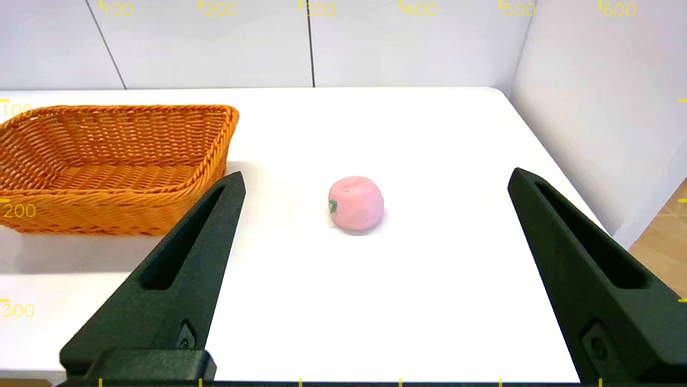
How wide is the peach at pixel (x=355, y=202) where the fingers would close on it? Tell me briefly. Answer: The peach at pixel (x=355, y=202) has a width of 2.4in.
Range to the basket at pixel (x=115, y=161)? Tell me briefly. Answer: The distance between the lens and the basket at pixel (x=115, y=161) is 19.5in.
